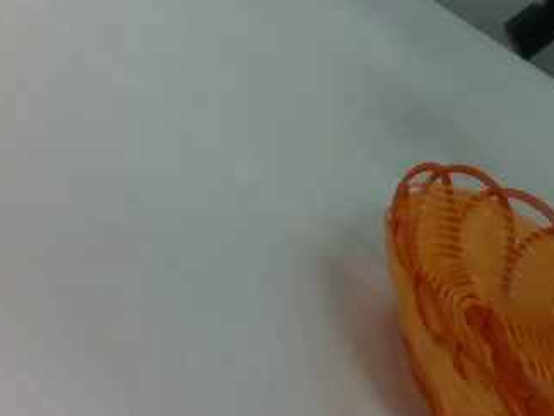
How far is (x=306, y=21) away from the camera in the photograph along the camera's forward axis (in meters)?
0.642

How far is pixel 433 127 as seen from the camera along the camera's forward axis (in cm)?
59.4

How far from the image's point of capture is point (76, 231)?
0.369 m

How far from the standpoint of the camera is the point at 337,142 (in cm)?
52.0

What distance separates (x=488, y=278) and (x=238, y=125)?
14.0 cm

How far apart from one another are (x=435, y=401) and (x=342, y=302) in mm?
64

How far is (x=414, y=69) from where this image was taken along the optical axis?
65.9 centimetres

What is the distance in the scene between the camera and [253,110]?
20.05 inches

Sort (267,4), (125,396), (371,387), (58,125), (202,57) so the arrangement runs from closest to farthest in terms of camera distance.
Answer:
1. (125,396)
2. (371,387)
3. (58,125)
4. (202,57)
5. (267,4)

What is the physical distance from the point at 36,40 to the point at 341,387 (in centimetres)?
21.5

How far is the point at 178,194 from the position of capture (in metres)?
0.418

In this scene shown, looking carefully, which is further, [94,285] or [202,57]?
[202,57]

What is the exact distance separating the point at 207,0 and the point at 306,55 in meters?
0.064

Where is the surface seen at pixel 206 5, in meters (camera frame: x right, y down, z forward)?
(-0.040, -0.114, 0.590)

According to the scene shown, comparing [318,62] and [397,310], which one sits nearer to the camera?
[397,310]

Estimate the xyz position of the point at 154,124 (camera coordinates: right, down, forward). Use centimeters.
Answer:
(-5.3, -3.6, 45.5)

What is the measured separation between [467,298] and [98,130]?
0.164 meters

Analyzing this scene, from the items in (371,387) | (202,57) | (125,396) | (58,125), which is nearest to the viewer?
(125,396)

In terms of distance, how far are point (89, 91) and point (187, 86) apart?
0.059 m

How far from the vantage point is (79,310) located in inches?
13.26

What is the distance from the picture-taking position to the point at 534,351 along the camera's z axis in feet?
1.333

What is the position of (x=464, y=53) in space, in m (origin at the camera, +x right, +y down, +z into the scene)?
(0.132, -0.109, 0.729)

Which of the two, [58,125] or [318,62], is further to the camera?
[318,62]
